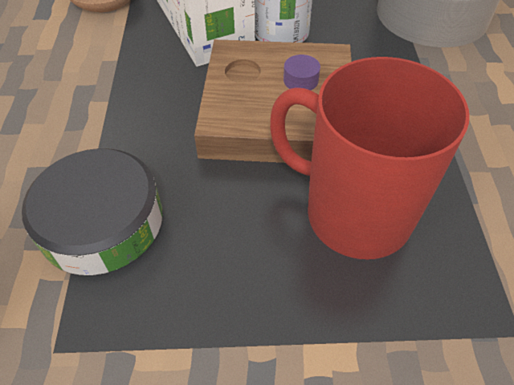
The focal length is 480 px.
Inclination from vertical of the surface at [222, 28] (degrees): 0°
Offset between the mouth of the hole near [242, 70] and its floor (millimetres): 6 mm
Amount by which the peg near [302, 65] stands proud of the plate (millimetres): 14 mm
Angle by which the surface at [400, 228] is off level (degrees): 88°
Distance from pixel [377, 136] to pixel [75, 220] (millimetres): 204 mm
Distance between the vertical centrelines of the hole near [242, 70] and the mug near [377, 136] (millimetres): 150 mm
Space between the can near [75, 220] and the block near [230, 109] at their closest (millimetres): 44 mm
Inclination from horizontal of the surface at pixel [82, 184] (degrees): 0°
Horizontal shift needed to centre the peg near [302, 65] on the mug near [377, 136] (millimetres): 118 mm
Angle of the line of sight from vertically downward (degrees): 37°
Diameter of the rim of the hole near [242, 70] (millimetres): 30 mm
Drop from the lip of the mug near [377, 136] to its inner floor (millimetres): 99 mm
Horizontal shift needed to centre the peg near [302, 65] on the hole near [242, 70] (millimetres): 49 mm
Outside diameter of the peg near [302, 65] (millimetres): 28 mm
